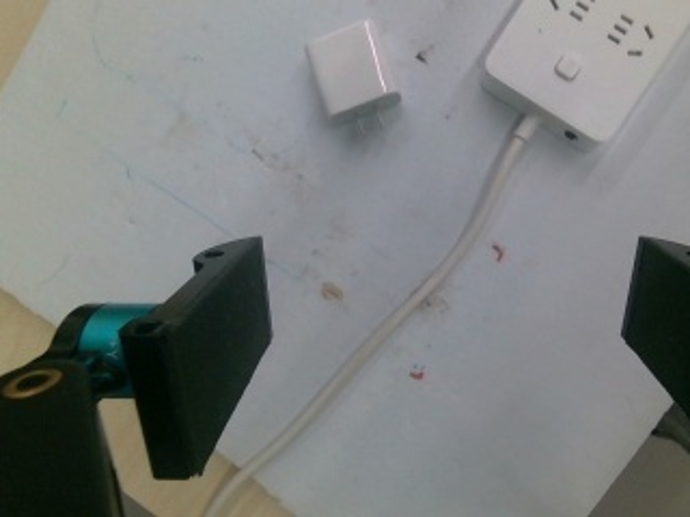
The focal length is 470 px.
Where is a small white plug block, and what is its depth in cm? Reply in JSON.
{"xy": [359, 91], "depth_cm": 28.3}
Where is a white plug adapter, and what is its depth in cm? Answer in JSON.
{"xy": [578, 54], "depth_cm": 27.2}
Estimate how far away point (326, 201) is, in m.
0.317
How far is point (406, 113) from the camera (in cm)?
30.9
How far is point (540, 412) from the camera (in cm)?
31.0
